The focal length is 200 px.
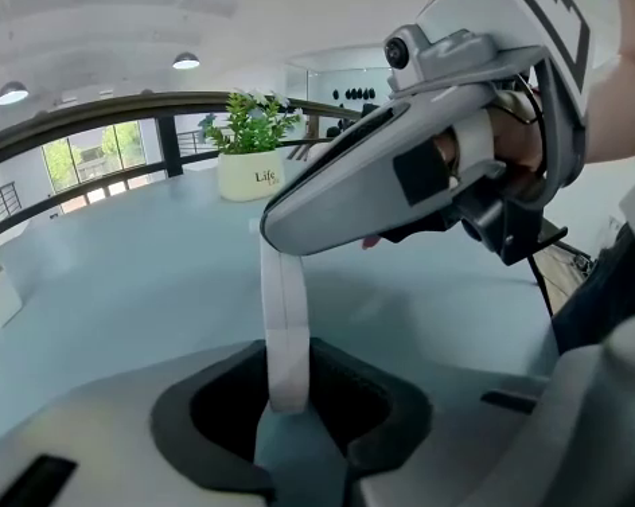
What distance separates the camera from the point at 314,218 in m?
0.078

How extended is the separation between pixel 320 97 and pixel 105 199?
16.269ft

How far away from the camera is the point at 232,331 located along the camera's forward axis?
0.121m

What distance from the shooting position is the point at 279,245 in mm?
89

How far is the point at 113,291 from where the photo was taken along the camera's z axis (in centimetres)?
12.7

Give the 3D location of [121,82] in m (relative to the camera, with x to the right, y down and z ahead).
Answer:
(-4.304, -3.935, 2.434)

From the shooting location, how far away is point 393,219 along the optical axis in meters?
0.072

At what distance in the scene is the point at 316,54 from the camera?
256.0 centimetres

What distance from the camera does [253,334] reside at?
122mm

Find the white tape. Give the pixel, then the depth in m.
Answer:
(285,303), 0.096 m

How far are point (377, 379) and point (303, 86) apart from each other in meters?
5.034

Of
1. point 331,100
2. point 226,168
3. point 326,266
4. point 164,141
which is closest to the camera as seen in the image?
point 326,266

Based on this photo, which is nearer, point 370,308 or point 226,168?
point 370,308

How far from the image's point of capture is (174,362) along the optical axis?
95mm

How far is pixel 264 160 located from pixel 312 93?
484.3 centimetres

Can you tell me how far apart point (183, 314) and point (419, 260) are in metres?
0.219

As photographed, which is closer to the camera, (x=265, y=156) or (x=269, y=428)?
(x=269, y=428)

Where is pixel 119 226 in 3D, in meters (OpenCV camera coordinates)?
(-0.302, -0.039, 0.225)
